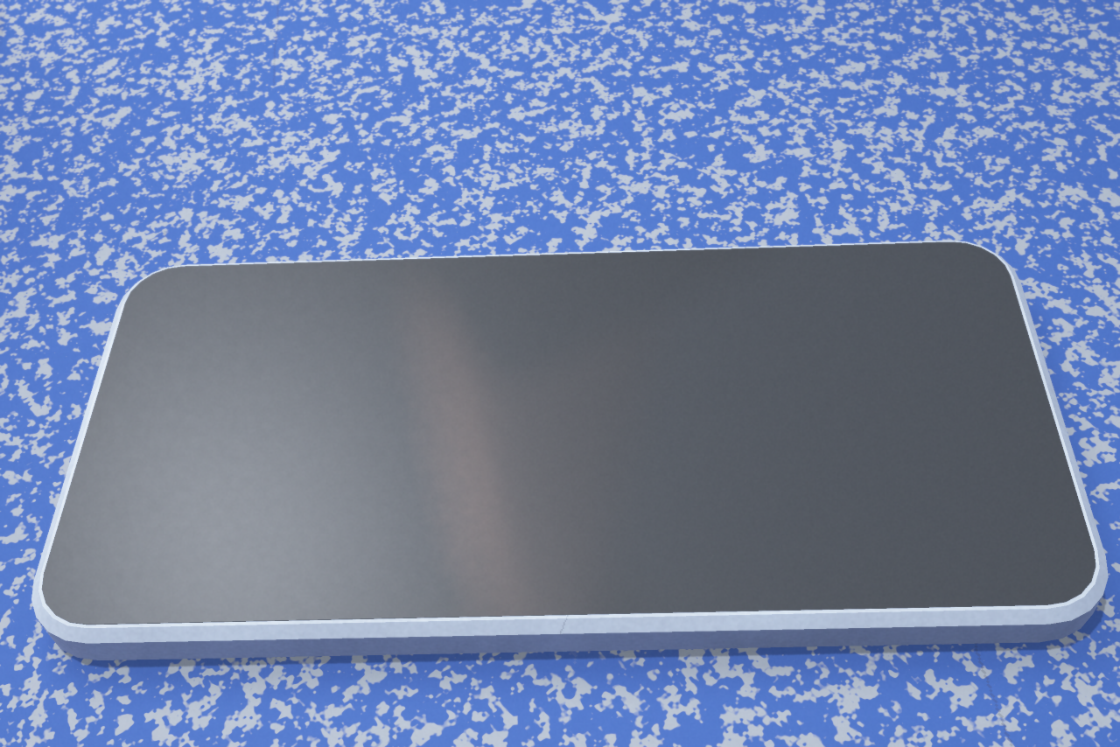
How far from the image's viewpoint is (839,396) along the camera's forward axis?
195mm

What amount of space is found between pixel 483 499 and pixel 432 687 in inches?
1.08

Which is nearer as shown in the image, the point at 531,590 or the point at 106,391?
the point at 531,590

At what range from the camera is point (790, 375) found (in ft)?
0.648

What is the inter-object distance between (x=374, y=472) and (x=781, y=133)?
109mm

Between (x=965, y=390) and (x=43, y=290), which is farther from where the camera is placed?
(x=43, y=290)

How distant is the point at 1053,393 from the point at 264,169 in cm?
14.8

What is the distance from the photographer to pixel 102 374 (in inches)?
8.07

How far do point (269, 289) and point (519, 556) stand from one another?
68 mm

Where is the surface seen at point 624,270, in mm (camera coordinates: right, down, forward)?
(11, -17, 214)

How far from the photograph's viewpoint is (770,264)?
8.38 inches

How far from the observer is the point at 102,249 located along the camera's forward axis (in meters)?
0.235

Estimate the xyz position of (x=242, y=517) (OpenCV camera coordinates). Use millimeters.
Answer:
(-46, 21, 186)

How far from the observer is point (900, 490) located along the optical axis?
18.3 cm

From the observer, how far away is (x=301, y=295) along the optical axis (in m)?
0.214

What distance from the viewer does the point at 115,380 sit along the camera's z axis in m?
0.204
